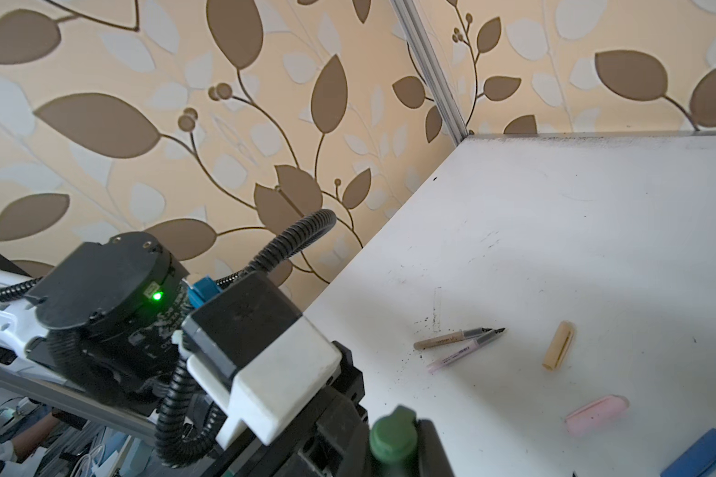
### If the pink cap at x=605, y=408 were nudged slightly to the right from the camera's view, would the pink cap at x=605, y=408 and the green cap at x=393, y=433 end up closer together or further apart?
Further apart

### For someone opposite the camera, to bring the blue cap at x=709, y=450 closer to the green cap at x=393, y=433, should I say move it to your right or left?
Right

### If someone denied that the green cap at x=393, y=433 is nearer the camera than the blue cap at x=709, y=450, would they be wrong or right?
Wrong

